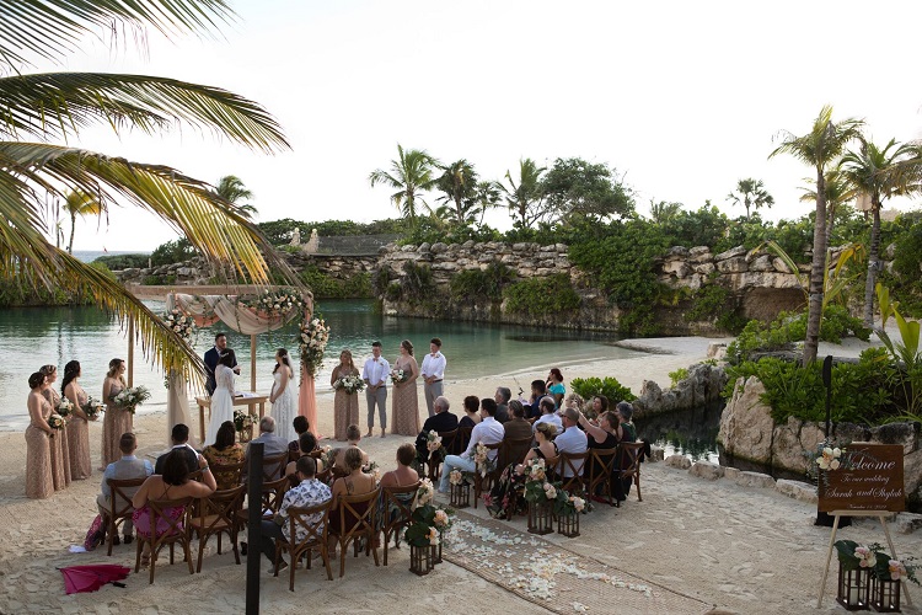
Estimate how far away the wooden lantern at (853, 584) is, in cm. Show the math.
Edge pixels: (853, 567), (853, 611)
Physical size ≈ 35.2 cm
Apparent size = 611 − 567 = 44 px
Focal length ≈ 710 px
Distance = focal length × physical size / apparent size = 710 × 35.2 / 44 = 568.0 cm
